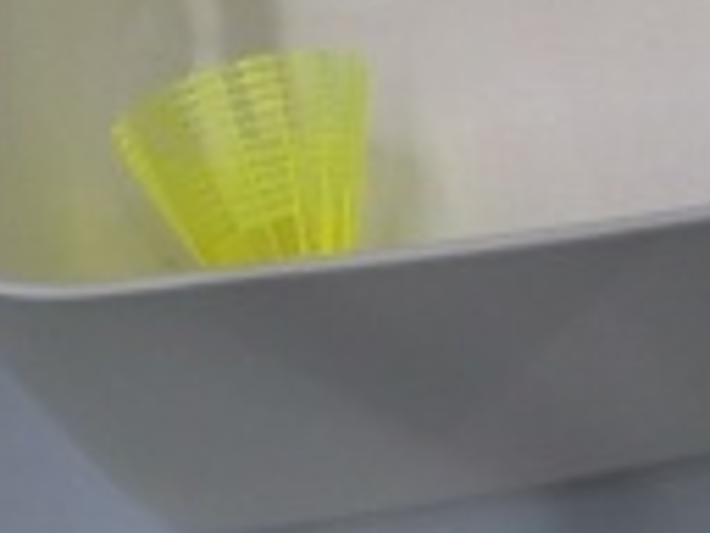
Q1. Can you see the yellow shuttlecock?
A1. Yes.

